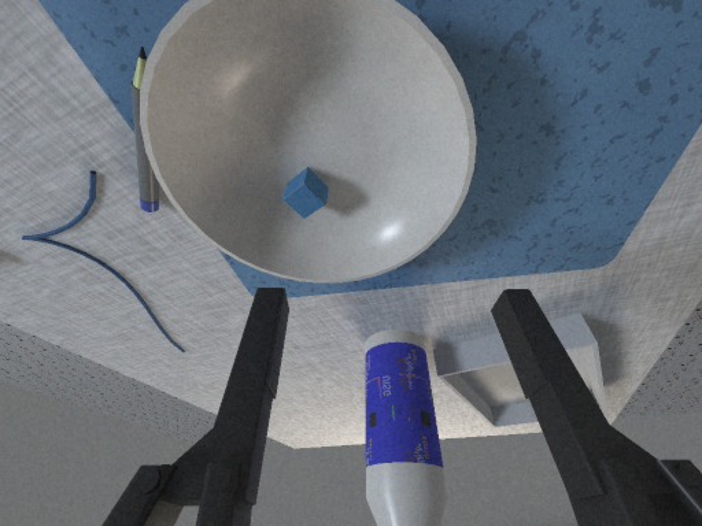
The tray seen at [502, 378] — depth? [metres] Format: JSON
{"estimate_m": 0.402}

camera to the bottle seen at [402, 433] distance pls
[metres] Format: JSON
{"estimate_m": 0.255}

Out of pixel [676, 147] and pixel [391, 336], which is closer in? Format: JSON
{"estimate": "pixel [676, 147]"}

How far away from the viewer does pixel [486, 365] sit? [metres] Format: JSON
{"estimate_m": 0.311}

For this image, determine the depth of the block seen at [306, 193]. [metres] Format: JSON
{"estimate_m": 0.172}

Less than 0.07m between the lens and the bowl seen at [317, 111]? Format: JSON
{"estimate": false}

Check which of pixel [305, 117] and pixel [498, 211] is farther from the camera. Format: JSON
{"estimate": "pixel [498, 211]"}

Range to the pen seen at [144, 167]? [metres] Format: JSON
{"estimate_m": 0.176}

